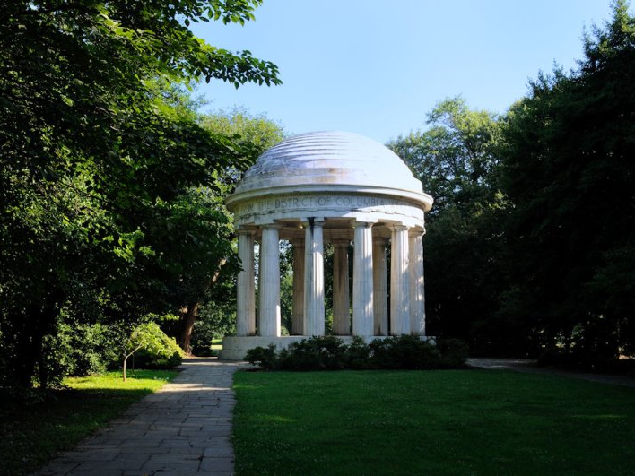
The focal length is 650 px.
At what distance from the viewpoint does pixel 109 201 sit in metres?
11.8

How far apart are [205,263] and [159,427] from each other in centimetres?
358

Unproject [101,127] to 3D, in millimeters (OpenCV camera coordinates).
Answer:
(-3272, -1674, 9952)

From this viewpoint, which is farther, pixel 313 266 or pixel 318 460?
pixel 313 266

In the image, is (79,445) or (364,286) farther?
(364,286)

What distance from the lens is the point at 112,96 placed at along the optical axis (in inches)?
488

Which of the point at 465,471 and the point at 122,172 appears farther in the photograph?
the point at 122,172

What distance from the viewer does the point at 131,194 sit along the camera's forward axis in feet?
38.1

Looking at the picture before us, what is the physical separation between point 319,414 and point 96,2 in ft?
31.7

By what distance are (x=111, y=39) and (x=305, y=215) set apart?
24.2m

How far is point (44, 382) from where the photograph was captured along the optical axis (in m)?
19.3

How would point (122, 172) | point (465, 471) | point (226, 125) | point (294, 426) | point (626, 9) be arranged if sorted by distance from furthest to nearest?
point (226, 125) > point (626, 9) > point (294, 426) > point (122, 172) > point (465, 471)

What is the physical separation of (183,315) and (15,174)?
37.8 m

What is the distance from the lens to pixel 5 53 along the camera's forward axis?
11.7 m

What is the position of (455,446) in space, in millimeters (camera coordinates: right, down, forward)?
(2317, 3516, 10954)

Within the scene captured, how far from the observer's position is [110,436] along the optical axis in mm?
12674

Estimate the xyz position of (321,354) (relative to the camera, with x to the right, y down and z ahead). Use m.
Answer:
(0.19, 5.41, 30.28)

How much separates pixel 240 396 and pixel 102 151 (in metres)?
10.8

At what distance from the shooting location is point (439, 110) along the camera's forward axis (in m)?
63.0

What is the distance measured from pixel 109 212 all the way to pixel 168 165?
238cm

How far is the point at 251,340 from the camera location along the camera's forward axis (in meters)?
36.1

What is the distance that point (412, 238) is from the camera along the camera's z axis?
39.4m

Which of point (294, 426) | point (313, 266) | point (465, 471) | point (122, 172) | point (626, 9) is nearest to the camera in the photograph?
point (465, 471)
